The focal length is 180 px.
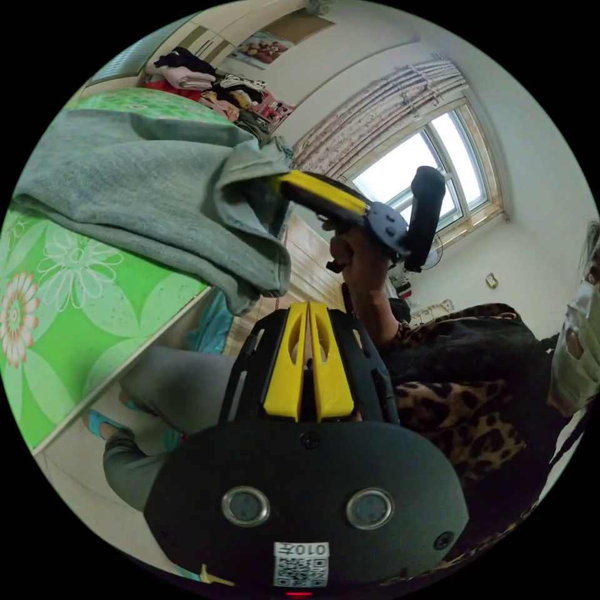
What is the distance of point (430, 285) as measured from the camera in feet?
7.661

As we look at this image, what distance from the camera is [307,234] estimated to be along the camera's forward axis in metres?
1.142

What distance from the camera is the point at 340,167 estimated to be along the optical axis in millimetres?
1476

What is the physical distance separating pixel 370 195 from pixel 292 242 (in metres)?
2.005

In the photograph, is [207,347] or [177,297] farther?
[207,347]

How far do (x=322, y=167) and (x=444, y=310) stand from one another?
2447 mm

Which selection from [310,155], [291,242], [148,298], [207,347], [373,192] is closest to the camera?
[148,298]

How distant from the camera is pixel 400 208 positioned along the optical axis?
2091 millimetres

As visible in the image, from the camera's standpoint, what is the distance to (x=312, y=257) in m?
1.040

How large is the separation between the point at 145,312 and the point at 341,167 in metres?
2.064

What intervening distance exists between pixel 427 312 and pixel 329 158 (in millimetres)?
2393

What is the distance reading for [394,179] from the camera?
6.189ft

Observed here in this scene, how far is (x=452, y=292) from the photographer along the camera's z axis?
2.039m

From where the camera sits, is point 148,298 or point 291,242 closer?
point 148,298

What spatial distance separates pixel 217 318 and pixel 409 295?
2877 millimetres

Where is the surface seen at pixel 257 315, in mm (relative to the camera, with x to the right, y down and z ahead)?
(-175, 39, 672)

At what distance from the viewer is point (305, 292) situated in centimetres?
89.7

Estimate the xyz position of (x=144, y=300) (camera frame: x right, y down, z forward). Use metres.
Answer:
(-0.134, -0.004, 0.114)

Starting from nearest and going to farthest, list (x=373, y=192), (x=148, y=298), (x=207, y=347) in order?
(x=148, y=298) → (x=207, y=347) → (x=373, y=192)

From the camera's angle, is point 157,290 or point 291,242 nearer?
point 157,290

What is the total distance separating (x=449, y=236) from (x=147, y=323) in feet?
11.122

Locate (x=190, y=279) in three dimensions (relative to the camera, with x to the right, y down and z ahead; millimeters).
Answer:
(-112, -26, 154)

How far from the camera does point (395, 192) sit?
80.49 inches
